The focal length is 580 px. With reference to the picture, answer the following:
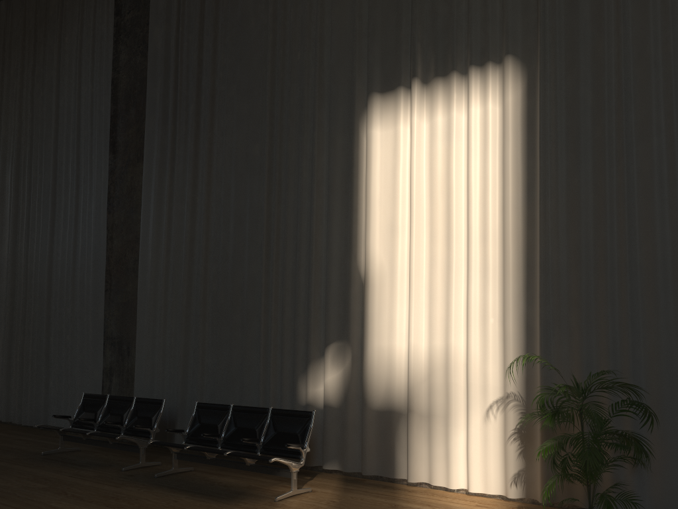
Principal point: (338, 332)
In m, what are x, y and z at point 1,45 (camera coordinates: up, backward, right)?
(5.90, -11.94, -6.93)

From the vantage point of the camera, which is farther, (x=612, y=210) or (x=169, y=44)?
(x=169, y=44)

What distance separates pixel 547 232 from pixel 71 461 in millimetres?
6357

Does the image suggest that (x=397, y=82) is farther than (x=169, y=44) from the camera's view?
No

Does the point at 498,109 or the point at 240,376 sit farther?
the point at 240,376

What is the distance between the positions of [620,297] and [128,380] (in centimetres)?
726

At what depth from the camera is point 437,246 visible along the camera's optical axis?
20.4 ft

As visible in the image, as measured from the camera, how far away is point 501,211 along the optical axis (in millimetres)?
5843

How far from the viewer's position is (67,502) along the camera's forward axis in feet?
17.7

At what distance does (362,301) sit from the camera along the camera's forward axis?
6769mm

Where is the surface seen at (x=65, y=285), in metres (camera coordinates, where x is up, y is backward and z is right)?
(0.84, -10.18, -4.79)

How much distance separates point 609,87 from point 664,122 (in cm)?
60

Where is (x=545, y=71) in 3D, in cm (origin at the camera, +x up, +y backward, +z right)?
(254, -564, 200)

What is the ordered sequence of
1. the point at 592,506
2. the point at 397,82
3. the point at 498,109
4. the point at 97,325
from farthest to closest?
the point at 97,325, the point at 397,82, the point at 498,109, the point at 592,506

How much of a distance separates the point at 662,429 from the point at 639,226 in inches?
69.6

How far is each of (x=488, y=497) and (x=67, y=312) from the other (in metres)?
7.75

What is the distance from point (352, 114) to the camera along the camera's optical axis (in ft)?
22.5

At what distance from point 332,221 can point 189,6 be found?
4483 mm

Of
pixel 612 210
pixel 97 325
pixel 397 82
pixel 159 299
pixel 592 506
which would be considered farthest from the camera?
pixel 97 325

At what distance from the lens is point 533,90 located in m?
5.72

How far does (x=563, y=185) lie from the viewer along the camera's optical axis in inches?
217

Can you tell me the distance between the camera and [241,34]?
8.00 m

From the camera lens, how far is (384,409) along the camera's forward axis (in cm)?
646
